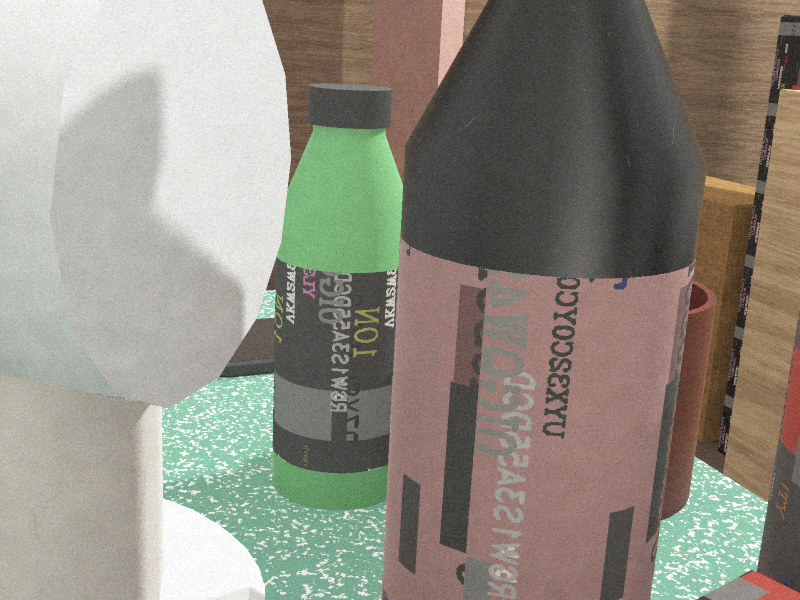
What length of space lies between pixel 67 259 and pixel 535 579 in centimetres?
12.4

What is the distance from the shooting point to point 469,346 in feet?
0.716

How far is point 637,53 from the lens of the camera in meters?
0.212

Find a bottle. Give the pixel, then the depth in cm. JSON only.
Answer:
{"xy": [337, 305], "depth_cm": 35.5}

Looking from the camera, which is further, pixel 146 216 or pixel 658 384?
pixel 658 384

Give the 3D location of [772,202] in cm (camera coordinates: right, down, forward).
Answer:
(30.0, -7.8, 81.4)

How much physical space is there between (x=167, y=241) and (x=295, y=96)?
286.7 centimetres

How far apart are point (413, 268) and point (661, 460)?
0.073 metres

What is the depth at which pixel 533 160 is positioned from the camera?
8.04 inches

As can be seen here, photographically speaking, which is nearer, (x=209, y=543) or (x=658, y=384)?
(x=658, y=384)

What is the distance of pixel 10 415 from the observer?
20.5 centimetres

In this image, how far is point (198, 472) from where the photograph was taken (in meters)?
0.401

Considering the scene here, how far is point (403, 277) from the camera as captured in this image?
0.235 metres

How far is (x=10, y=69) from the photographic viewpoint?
0.553 ft

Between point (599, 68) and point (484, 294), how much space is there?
0.052 meters

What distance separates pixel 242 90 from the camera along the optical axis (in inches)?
8.78

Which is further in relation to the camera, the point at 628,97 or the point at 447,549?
the point at 447,549

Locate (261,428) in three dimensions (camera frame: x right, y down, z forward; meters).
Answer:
(-0.061, 0.057, 0.446)
